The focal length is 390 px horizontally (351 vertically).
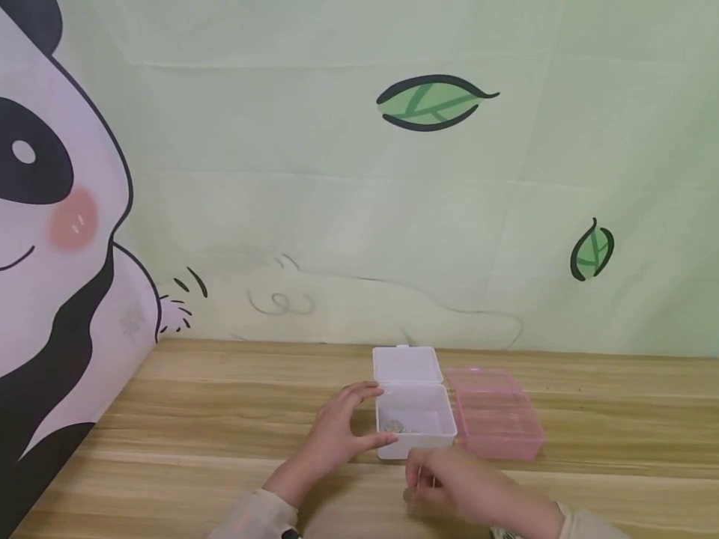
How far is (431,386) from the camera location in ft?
1.836

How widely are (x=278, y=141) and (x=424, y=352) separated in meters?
0.399

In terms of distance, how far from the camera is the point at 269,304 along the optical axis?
25.70 inches

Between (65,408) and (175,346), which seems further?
(175,346)

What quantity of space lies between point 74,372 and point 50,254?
166mm

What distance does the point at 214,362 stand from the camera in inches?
25.90

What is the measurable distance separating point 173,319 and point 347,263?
0.345 meters

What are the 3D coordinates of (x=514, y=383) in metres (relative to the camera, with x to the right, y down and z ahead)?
(0.240, 0.196, 0.606)

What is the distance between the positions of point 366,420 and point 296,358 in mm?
185

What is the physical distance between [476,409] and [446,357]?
0.124 metres

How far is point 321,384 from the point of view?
63.4cm

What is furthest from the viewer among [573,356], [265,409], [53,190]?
[573,356]

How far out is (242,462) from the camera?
498 millimetres

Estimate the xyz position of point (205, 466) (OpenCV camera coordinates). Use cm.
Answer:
(-19.8, 28.1, 49.5)

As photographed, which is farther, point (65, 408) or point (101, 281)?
point (101, 281)

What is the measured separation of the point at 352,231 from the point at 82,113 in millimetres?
366

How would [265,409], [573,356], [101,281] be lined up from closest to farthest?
1. [101,281]
2. [265,409]
3. [573,356]

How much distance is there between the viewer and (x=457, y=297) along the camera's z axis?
0.635 m

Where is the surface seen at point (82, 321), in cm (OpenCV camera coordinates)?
(-36.5, 7.7, 50.5)

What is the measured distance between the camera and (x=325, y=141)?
0.483m

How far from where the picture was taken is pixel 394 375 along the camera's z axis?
0.570 m

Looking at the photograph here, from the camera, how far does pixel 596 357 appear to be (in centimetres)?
67.4

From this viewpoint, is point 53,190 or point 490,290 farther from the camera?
point 490,290
